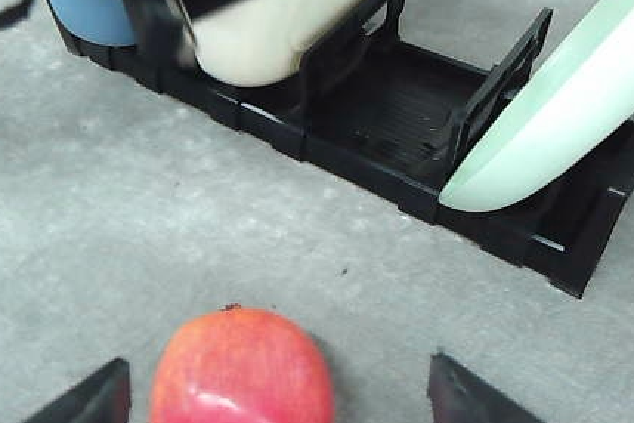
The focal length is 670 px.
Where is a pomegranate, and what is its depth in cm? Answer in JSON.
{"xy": [243, 391], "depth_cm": 24.8}
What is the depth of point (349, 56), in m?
0.431
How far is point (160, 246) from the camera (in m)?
0.384
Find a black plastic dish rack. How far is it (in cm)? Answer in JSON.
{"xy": [387, 113], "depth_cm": 42.6}
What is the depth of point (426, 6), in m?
0.500
